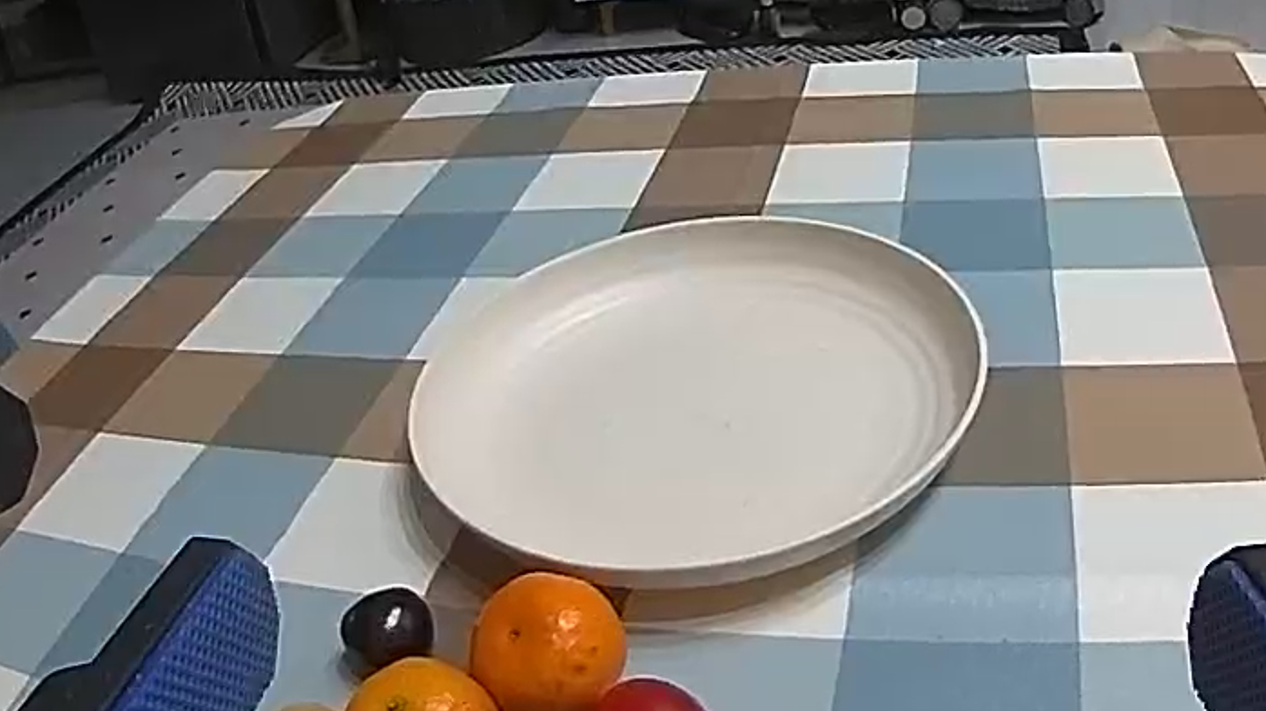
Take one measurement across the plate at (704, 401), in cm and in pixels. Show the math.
Actual size ≈ 19.4 cm
Opposite edges: (418, 465), (983, 340)
Apparent size = sqrt((983 - 418)^2 + (465 - 340)^2) = 579 px
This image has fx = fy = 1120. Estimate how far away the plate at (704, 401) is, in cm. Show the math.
Depth = focal length * actual size / apparent size = 1120 * 19.4 / 579 = 37.5 cm
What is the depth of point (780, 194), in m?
0.530
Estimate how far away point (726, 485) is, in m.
0.354
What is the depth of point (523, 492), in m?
0.360
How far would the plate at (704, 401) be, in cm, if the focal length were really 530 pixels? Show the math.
Depth = focal length * actual size / apparent size = 530 * 19.4 / 579 = 17.8 cm
